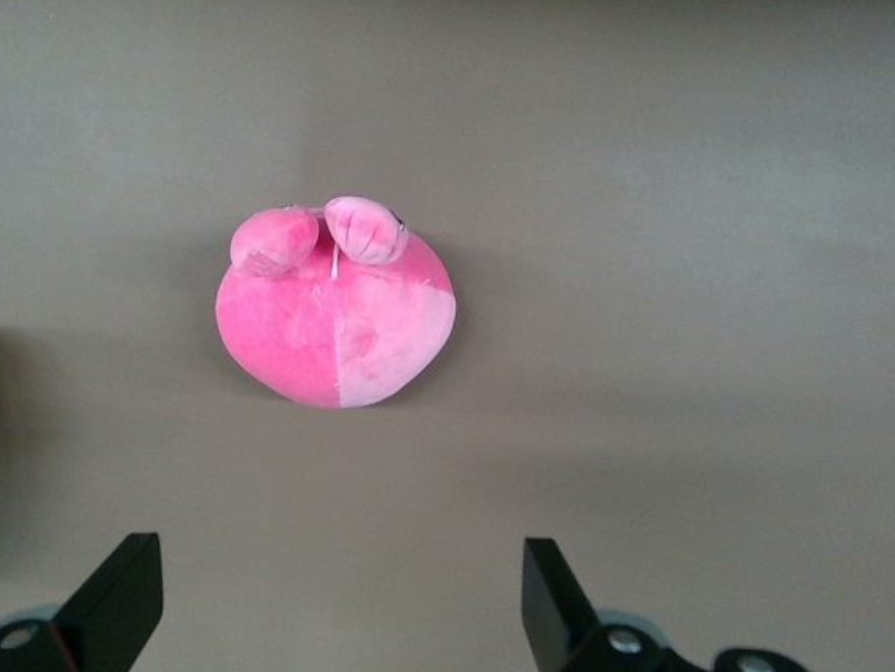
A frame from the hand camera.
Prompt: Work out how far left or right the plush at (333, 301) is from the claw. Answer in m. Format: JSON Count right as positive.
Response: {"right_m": -0.025}

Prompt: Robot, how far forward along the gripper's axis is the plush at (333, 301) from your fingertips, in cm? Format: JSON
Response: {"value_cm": 27.1}

